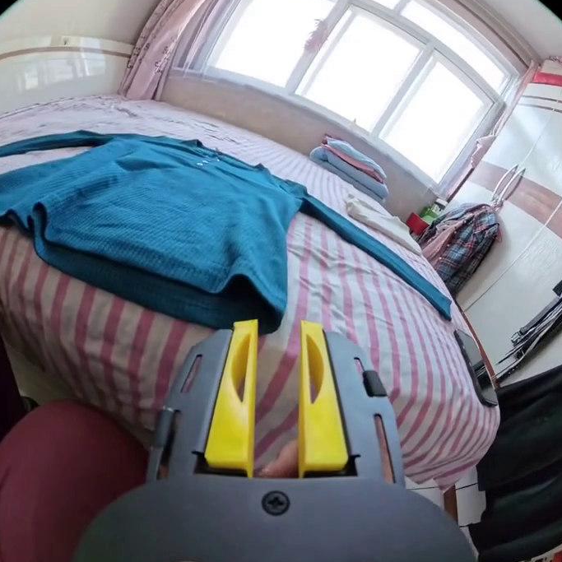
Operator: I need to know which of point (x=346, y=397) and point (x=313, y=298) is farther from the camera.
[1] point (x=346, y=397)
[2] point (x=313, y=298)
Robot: 2
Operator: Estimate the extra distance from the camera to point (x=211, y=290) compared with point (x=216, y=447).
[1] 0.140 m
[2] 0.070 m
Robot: 1
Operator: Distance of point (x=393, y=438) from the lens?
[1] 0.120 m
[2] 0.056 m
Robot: 2
